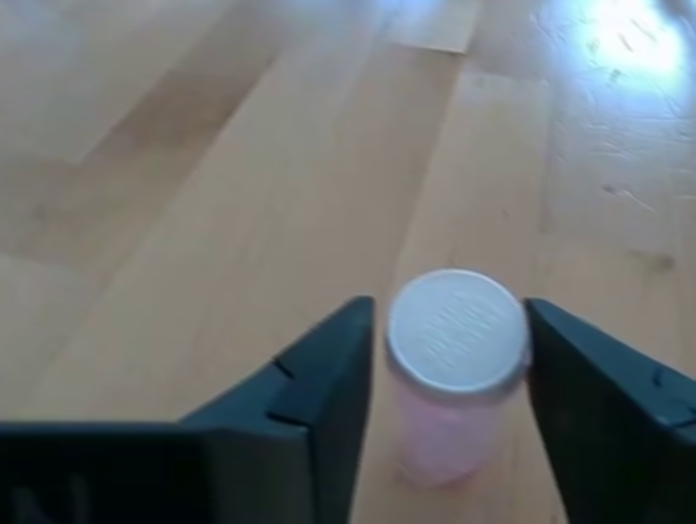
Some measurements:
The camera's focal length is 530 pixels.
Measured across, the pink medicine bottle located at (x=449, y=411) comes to 0.024 metres.
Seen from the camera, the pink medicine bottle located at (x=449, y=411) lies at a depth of 0.094 metres.
